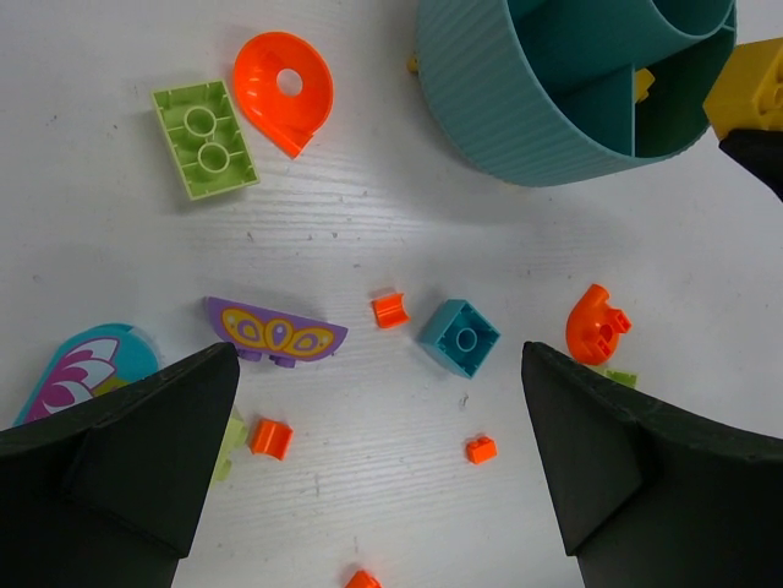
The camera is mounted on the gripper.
quick check: the orange disc at (x=289, y=119) left or right of the tool tip
Answer:
left
Project the fingertip-to-orange disc at (x=289, y=119) vector onto the approach axis: how long is it in cm? Leave out the unit.
Answer:
13.7
